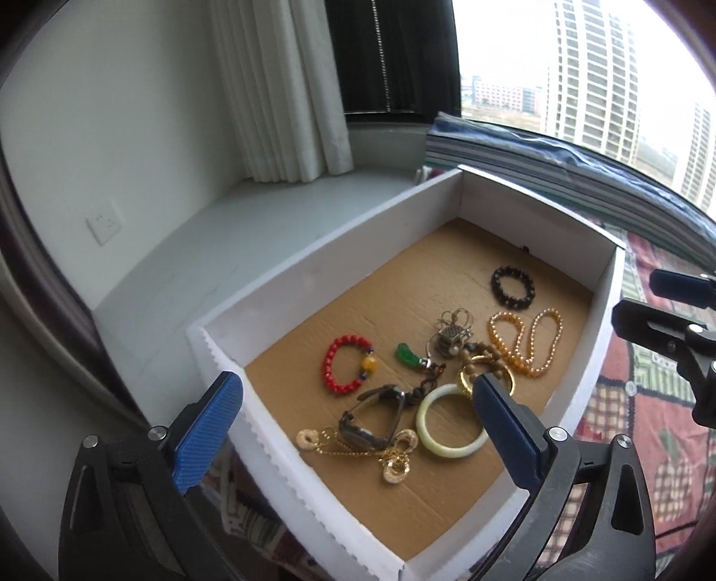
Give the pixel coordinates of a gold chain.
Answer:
(397, 456)

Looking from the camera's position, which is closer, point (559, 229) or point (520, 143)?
point (559, 229)

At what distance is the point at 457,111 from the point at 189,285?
2.601ft

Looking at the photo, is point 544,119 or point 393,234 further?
point 544,119

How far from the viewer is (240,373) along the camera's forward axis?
29.3 centimetres

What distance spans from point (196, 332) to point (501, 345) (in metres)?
0.334

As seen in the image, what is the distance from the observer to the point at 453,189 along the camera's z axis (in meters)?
0.426

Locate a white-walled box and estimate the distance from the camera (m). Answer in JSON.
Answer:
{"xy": [313, 262], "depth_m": 0.314}

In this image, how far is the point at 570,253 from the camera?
32.9 centimetres

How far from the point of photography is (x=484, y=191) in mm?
404

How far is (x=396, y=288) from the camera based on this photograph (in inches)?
14.90

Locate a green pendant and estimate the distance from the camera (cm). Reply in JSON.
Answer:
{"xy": [407, 355], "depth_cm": 30.0}

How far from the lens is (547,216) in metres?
0.334

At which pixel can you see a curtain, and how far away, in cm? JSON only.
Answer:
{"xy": [287, 90], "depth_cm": 52.4}

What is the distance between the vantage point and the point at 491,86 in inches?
20.54

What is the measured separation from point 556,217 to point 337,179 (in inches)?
21.52

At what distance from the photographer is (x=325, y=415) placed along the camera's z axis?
0.887 ft

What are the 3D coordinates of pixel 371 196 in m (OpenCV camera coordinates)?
(0.035, -0.227, 0.600)

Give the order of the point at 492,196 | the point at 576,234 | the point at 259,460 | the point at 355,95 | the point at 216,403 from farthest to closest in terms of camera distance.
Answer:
the point at 355,95 → the point at 492,196 → the point at 576,234 → the point at 259,460 → the point at 216,403

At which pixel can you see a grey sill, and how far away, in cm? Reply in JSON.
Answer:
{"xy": [251, 224], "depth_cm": 59.8}

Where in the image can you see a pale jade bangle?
(452, 429)

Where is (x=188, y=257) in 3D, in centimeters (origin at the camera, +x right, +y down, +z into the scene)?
(-38.5, -8.9, 54.9)

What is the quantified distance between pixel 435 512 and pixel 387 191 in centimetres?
61.2
